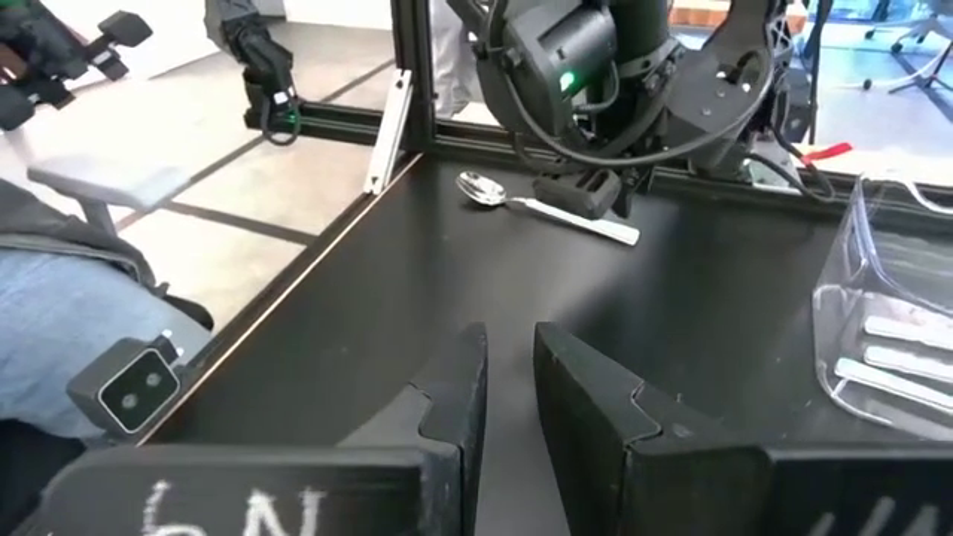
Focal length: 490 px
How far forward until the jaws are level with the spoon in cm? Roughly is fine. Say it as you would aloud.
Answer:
Forty-three centimetres
